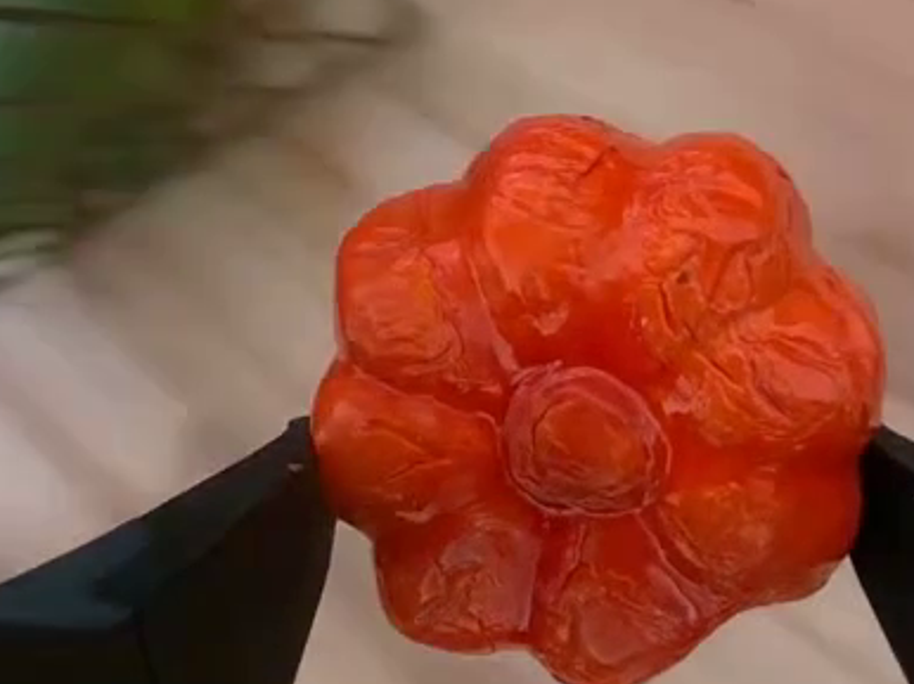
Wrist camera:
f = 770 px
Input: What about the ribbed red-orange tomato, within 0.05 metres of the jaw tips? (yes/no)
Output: Yes.
